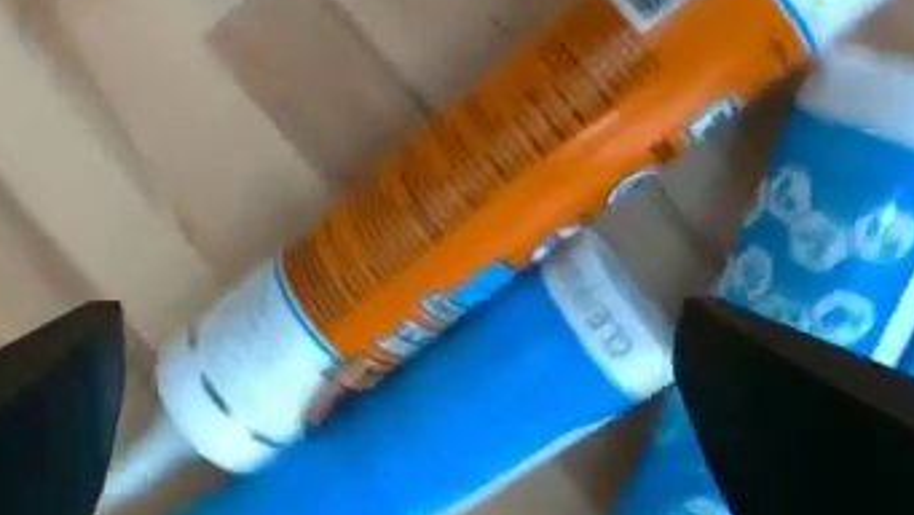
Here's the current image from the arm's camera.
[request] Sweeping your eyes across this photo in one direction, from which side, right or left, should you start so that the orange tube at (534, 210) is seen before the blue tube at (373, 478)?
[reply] right
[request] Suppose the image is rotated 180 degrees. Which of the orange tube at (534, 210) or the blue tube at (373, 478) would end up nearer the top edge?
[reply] the blue tube
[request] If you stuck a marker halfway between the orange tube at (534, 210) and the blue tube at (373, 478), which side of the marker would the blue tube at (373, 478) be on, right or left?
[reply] left
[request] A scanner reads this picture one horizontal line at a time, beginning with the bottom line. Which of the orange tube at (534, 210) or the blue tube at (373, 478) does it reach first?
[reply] the blue tube
